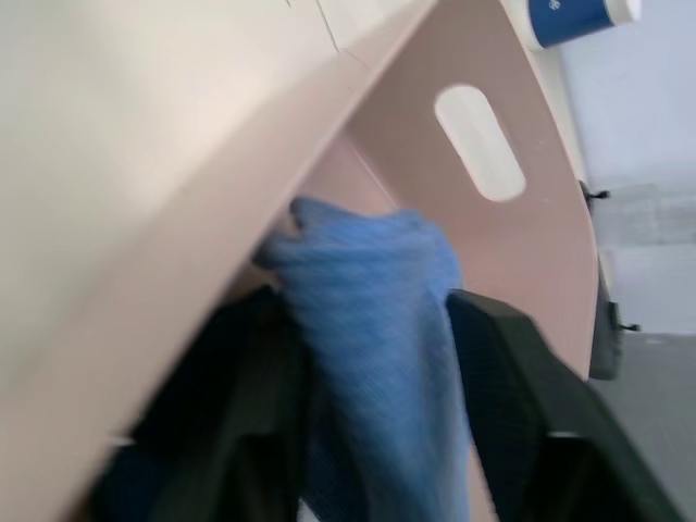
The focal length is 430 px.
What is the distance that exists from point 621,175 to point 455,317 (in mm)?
579

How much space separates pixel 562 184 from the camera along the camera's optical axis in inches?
7.98

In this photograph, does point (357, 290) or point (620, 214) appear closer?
point (357, 290)

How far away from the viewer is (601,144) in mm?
541

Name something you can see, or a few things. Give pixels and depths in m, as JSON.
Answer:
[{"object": "folded light blue socks", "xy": [375, 327], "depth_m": 0.073}]

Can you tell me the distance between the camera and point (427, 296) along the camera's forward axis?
92mm

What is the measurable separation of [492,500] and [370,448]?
0.022 metres

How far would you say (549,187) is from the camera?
208 mm

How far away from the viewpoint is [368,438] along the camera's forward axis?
0.073 m

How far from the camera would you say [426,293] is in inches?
3.60

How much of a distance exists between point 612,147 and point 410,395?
58.7cm

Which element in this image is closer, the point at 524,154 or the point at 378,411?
the point at 378,411

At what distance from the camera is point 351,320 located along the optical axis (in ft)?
0.231

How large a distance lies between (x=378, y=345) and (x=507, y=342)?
21 mm

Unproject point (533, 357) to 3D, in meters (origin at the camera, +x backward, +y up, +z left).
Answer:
(-0.067, -0.015, -0.029)

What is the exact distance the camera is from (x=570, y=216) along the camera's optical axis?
0.209 metres

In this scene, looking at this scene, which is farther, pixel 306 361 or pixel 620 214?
pixel 620 214

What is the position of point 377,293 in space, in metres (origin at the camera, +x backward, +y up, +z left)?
(-0.074, -0.006, -0.005)
